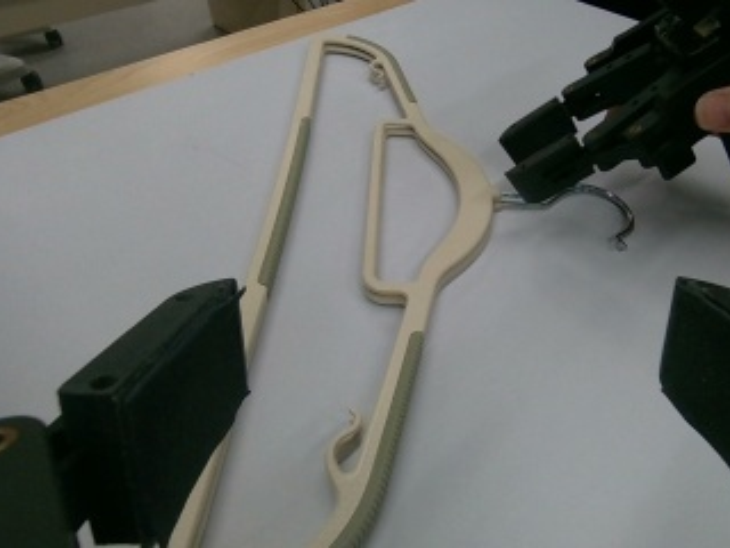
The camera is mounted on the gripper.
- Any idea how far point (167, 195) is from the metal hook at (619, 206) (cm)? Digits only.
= 26.7
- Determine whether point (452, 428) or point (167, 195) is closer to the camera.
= point (452, 428)
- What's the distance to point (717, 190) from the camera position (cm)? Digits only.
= 29.2
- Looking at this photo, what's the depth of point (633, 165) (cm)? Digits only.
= 31.0
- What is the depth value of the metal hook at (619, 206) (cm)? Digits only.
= 28.3
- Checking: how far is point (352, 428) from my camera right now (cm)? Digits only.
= 19.3
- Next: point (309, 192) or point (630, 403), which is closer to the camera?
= point (630, 403)
